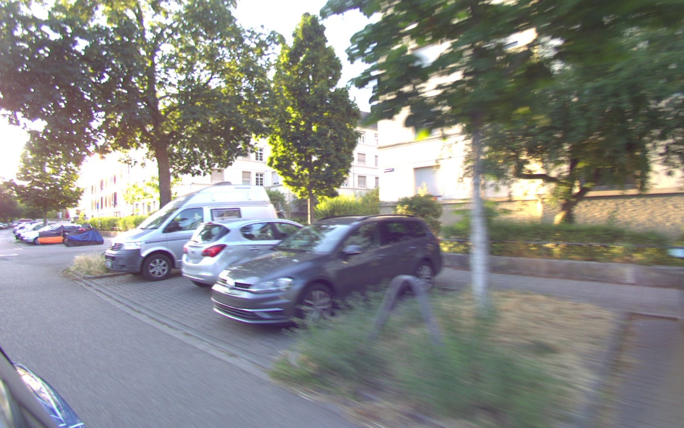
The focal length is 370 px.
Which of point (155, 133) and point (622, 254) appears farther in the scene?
point (155, 133)

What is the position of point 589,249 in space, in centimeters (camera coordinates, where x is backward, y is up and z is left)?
(-772, -72, -518)

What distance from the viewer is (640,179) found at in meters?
9.82

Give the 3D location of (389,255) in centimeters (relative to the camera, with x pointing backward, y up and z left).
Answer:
(-580, -64, -74)

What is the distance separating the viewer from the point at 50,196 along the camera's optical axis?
33.0 meters

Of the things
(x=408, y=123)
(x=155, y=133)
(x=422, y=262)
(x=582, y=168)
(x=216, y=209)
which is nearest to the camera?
(x=408, y=123)

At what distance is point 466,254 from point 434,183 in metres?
9.10

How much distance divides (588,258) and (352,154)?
38.0ft

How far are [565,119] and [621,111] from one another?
993 millimetres

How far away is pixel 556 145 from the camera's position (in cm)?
834

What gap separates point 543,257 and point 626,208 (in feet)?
18.0

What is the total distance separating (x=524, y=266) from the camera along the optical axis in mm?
8444

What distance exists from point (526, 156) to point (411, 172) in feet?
32.2

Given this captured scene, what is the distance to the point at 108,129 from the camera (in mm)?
13130

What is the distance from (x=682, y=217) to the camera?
1126 centimetres

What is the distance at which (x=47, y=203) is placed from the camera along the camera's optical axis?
33.3m

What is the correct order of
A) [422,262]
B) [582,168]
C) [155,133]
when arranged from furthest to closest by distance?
[155,133], [582,168], [422,262]

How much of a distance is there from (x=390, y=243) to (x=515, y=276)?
370 cm

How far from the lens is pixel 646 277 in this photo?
691cm

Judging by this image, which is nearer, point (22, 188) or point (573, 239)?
point (573, 239)

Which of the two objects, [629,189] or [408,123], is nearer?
[408,123]

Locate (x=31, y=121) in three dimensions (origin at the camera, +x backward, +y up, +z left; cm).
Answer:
(-880, 219, 759)

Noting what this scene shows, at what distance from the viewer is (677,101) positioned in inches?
280
